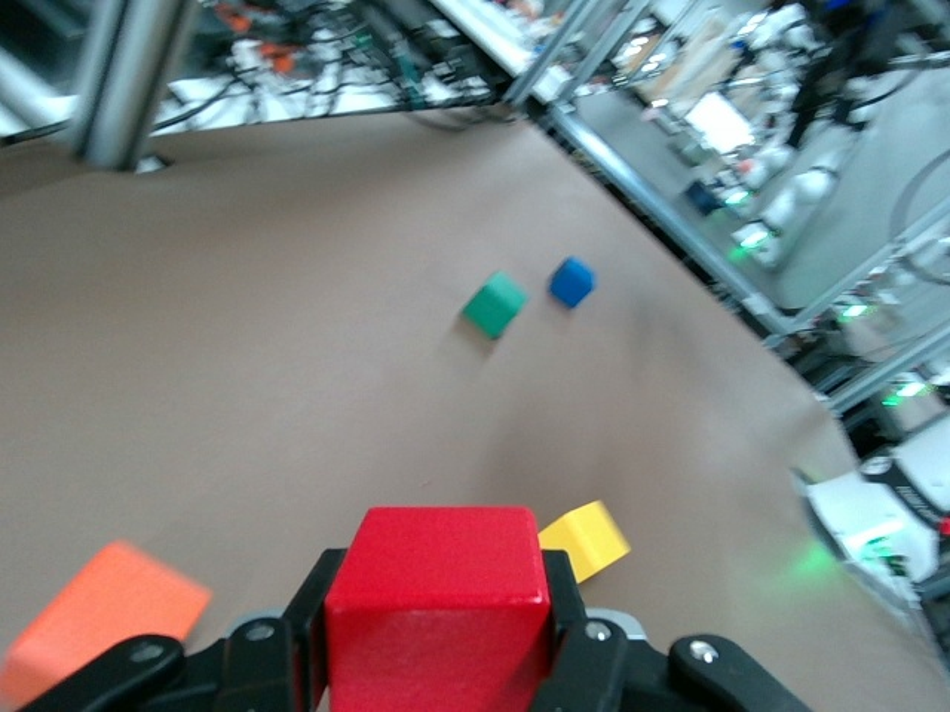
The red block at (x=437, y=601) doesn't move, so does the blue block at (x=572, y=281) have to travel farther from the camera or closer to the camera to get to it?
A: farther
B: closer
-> B
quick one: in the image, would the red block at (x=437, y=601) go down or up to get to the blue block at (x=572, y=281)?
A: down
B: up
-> B
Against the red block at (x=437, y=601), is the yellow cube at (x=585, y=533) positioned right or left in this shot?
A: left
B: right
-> B
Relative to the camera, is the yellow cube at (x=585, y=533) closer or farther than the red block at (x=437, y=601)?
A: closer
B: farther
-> B
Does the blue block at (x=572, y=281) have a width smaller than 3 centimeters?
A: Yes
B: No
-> B
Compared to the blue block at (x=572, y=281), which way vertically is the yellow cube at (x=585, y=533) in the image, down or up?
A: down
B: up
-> A
